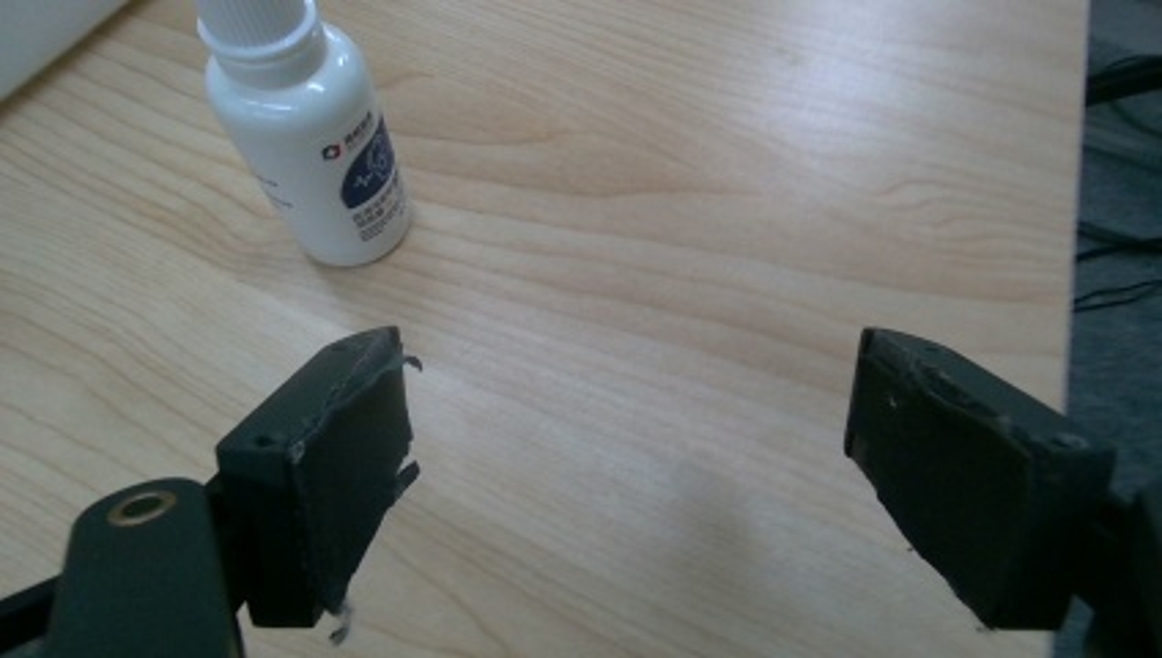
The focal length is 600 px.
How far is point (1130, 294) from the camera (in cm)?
84.8
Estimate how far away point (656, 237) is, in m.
0.160
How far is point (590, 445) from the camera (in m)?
0.134
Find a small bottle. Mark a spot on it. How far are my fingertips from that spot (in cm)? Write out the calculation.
Where the fingertips would meet: at (627, 363), depth ≈ 11.2 cm
Small bottle: at (289, 80), depth ≈ 10.7 cm
Forward = object depth - fingertip depth = 10.7 - 11.2 = -0.5 cm
Right of the fingertips ≈ -6.1 cm
Down from the fingertips ≈ -5.1 cm
Straight-line distance = √(forward² + right² + down²) = √((-0.5)² + (-6.1)² + (-5.1)²) = 8.0 cm
